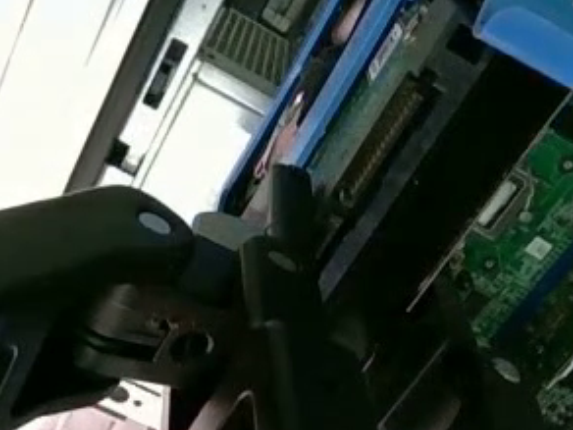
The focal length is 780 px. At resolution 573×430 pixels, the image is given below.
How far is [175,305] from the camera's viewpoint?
11.4cm

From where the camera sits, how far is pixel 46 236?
0.324 ft

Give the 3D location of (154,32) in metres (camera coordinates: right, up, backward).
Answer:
(-0.045, 0.061, -0.272)

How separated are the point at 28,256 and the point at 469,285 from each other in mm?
412

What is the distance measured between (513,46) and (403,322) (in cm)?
5.0

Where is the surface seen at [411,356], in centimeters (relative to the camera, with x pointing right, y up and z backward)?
(2.2, -2.5, -13.3)

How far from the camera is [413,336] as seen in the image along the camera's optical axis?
0.13m

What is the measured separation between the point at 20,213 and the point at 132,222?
0.65 inches

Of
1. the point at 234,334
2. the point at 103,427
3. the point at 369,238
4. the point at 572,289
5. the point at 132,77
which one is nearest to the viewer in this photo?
the point at 234,334

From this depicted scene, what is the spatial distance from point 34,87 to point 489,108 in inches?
15.08

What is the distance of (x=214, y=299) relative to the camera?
11.7 centimetres

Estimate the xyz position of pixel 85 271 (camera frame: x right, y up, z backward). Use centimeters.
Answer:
(-2.5, -0.7, -9.8)

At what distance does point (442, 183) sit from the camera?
0.13 metres

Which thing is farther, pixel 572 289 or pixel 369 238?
pixel 572 289

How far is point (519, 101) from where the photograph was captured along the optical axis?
0.409 feet

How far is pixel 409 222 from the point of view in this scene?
0.13 meters

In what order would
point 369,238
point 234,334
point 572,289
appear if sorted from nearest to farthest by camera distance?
point 234,334, point 369,238, point 572,289

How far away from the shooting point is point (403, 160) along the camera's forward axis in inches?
5.19

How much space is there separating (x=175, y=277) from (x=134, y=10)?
17.5 cm

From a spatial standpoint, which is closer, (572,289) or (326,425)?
(326,425)

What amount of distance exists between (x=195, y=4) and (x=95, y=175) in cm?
7.3

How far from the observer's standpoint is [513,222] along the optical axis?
463 millimetres
